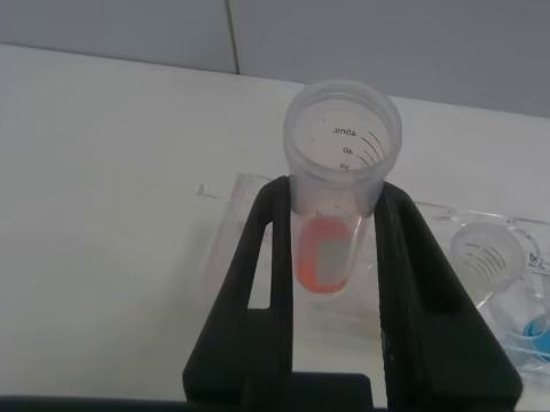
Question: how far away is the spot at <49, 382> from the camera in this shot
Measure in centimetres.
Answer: 25.0 cm

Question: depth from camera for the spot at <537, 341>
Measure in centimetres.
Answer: 21.8 cm

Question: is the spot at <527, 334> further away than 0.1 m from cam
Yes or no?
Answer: yes

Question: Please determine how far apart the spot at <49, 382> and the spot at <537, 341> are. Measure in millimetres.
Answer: 313 mm

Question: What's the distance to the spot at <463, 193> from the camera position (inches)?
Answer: 12.2 in

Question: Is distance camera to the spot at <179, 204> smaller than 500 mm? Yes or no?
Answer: yes

